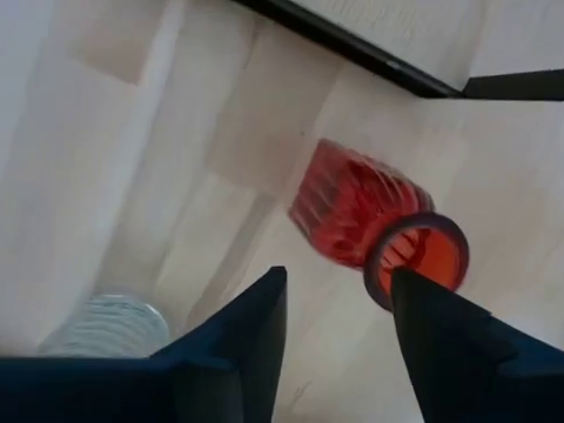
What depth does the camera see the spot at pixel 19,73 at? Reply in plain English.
That's 0.194m.
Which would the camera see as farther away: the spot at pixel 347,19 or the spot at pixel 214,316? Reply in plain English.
The spot at pixel 347,19 is further.
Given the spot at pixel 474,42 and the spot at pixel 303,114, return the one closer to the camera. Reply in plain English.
Going with the spot at pixel 474,42.
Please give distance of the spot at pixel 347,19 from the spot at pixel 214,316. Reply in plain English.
Close to 0.134m.
